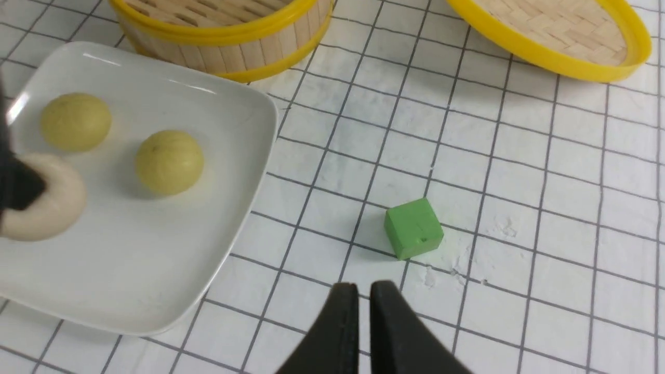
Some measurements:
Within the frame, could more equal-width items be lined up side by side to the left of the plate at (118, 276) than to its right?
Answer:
No.
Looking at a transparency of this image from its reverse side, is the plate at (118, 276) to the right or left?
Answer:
Right.
